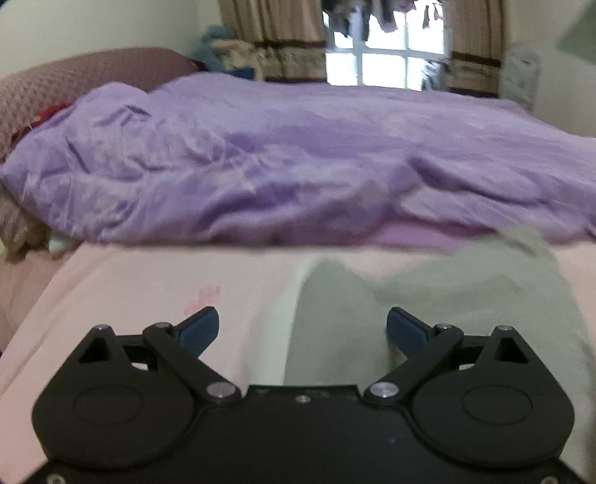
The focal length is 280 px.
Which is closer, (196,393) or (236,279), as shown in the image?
(196,393)

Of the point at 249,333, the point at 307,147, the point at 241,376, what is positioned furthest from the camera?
the point at 307,147

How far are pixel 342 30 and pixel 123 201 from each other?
3.312 metres

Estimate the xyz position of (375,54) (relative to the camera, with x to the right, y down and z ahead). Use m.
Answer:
(0.879, -2.375, 2.848)

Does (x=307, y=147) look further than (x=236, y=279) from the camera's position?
Yes

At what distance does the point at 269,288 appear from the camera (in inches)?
11.05

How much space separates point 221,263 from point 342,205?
155mm

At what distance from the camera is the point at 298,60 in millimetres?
1761

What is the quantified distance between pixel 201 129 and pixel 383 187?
0.379m

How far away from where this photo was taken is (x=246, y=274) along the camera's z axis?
0.299 metres

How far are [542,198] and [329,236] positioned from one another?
1.049 ft

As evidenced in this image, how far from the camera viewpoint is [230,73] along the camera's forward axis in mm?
1750

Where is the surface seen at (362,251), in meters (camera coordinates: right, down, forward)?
(0.064, 0.011, 0.307)

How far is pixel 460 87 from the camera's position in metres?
1.755

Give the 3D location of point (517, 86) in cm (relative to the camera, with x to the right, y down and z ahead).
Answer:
(170.8, -125.6, 146.8)

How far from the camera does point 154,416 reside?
0.046 m

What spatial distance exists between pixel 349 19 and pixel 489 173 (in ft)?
10.257

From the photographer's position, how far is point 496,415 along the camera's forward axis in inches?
1.67

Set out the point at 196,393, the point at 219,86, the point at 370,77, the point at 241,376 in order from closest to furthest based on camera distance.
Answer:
the point at 196,393 < the point at 241,376 < the point at 219,86 < the point at 370,77

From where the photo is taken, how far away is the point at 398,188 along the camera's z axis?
0.320 meters

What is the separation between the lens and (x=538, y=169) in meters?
0.330

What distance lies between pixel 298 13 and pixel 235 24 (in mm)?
578

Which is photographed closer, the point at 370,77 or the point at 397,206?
the point at 397,206
